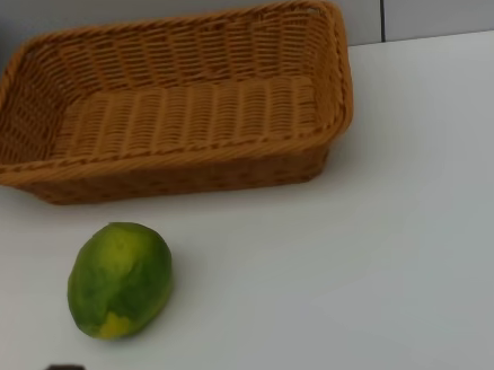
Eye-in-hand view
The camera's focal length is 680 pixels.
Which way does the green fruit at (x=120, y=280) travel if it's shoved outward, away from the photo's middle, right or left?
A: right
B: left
B
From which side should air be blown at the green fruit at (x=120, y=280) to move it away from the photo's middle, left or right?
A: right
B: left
A
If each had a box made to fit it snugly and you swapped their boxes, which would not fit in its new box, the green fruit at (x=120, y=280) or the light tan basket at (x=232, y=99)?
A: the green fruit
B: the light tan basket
B
